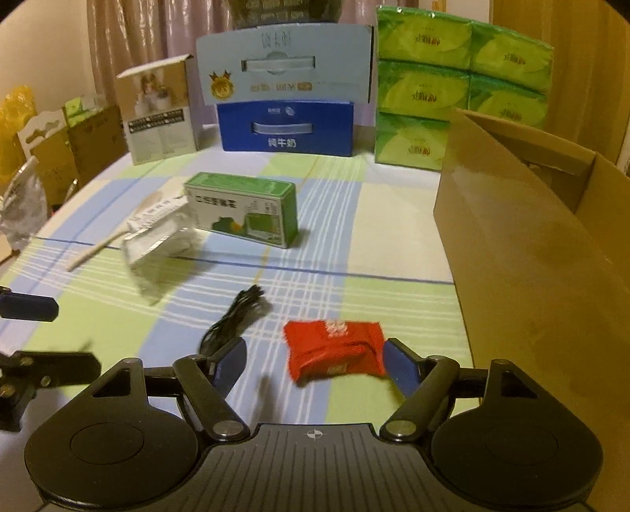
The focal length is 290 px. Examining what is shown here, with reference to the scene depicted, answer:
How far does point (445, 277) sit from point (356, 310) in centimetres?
9.2

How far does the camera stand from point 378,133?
394mm

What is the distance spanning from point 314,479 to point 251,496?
0.45 inches

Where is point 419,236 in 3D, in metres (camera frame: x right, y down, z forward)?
(0.110, -0.037, 0.292)

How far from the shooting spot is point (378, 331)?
0.652 feet

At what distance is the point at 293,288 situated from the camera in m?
0.246

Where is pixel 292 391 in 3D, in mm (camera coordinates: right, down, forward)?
(-13, 76, 178)

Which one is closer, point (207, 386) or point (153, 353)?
point (207, 386)

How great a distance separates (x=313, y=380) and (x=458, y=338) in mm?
114

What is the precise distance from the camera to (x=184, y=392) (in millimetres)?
72

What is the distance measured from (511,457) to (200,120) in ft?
1.996

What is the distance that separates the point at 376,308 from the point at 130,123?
1.685ft

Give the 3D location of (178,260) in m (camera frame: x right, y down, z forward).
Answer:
(-0.135, -0.012, 0.274)

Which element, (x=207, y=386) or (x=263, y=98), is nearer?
(x=207, y=386)

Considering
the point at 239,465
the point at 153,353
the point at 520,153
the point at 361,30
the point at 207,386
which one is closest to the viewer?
the point at 239,465

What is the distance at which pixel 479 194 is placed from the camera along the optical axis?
186 mm

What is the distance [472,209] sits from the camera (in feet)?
0.657

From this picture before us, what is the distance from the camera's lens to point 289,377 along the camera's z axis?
0.186 meters

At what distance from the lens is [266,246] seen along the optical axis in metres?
0.286

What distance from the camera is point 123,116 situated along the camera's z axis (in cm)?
39.3

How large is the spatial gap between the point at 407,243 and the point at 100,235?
0.374 meters

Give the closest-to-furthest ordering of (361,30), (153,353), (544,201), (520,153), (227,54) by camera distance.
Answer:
(544,201), (153,353), (520,153), (361,30), (227,54)
